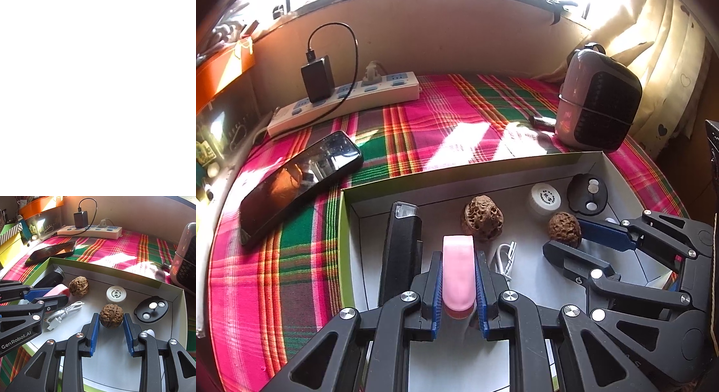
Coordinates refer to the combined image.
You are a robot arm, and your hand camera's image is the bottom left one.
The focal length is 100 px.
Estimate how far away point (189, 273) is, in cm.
12.8
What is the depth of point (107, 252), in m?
0.232
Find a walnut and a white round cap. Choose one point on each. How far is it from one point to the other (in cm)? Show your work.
Walnut: pixel (111, 317), depth ~ 10.5 cm
White round cap: pixel (116, 294), depth ~ 12.9 cm
Gap in the image plane ~ 2.5 cm
Depth gap = 12.9 - 10.5 = 2.4 cm
Total distance = sqrt(gap in the image plane**2 + depth gap**2) = sqrt(2.5**2 + 2.4**2) = 3.5 cm
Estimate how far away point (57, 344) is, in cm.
6.6
